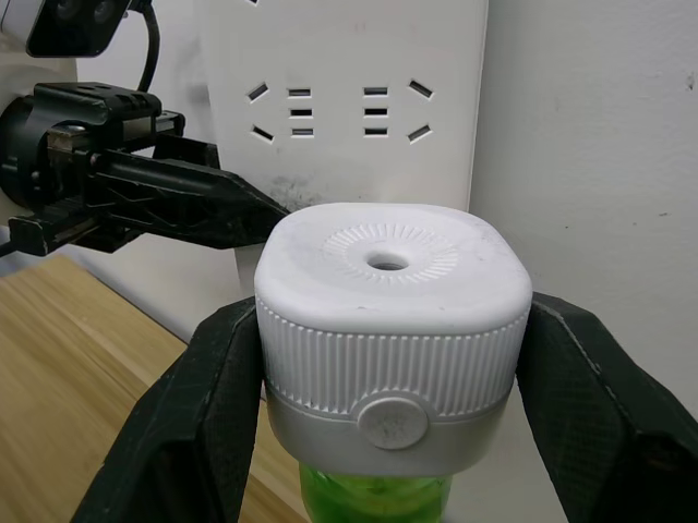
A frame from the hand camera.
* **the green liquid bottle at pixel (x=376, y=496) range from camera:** 10 centimeters
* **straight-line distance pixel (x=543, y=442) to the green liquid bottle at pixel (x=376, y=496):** 4 centimeters
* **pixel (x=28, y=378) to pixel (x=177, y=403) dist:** 45 centimeters
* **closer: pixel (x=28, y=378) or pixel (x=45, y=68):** Pixel (x=45, y=68)
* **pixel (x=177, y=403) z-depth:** 6 centimeters
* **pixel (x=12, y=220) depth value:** 13 centimeters
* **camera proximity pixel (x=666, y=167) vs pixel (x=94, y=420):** Pixel (x=666, y=167)
